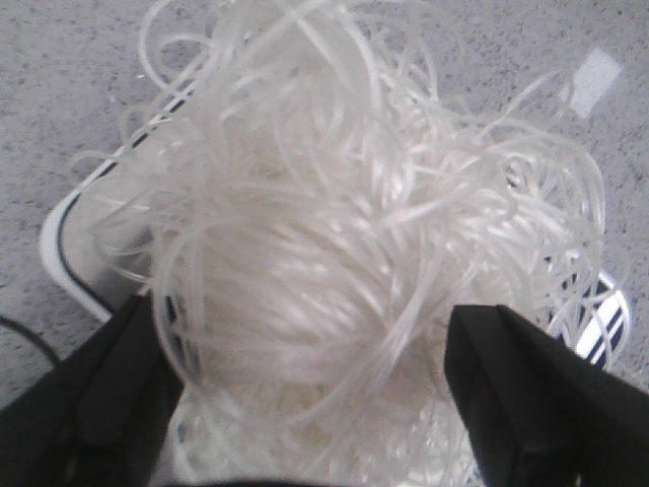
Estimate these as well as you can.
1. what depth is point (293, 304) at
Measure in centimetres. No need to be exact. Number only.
11
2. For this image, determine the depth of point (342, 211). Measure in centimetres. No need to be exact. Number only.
11
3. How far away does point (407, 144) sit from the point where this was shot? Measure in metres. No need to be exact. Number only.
0.12
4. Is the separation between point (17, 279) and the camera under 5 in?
No.
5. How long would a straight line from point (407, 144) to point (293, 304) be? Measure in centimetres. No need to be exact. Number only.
5
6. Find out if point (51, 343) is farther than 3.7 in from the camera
Yes.
